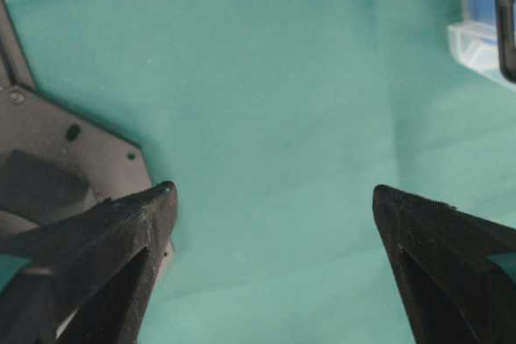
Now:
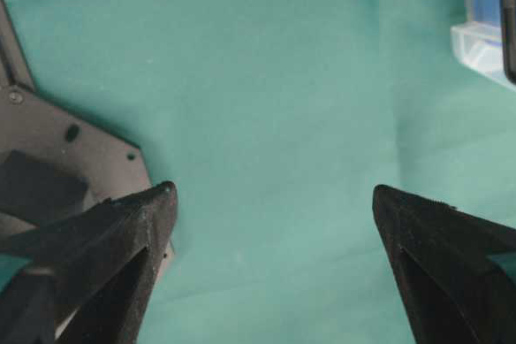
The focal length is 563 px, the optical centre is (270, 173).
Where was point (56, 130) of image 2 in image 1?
[57, 130]
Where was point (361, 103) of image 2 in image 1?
[359, 102]
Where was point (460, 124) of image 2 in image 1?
[457, 122]
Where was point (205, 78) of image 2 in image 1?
[204, 78]
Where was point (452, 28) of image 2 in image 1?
[449, 27]
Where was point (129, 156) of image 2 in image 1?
[129, 156]
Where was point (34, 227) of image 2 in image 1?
[35, 227]
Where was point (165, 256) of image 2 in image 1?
[166, 254]
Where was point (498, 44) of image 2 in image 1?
[494, 42]
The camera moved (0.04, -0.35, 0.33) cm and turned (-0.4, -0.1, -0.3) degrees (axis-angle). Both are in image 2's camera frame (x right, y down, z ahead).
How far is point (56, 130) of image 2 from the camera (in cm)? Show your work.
In image 1: (57, 130)
Lens distortion: small
Corrected for the turn = (57, 130) rotated by (0.4, 0.1, 0.3) degrees = (58, 125)
Disparity in y = 125 - 130 = -5 px, too small to triangulate
Depth by eye: about 36.7 cm
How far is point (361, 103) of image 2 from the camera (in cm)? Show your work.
In image 1: (359, 102)
Lens distortion: small
Corrected for the turn = (359, 102) rotated by (0.4, 0.1, 0.3) degrees = (360, 98)
Disparity in y = 98 - 103 = -5 px, too small to triangulate
Depth by eye: about 40.9 cm
